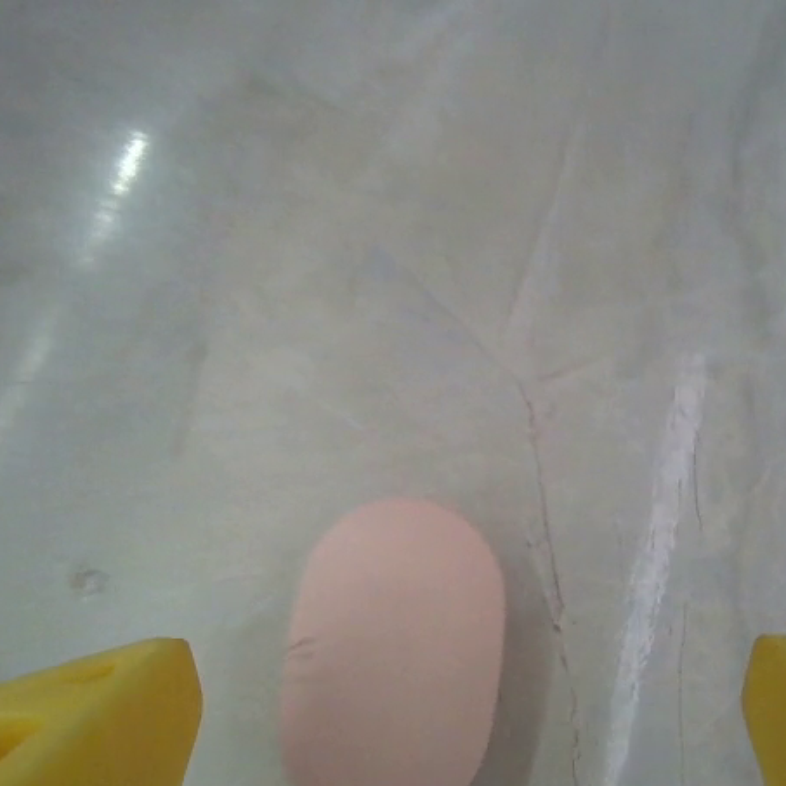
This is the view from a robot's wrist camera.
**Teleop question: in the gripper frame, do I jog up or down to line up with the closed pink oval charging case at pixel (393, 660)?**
down

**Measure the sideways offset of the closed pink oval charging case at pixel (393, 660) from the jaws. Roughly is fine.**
left by 14 mm

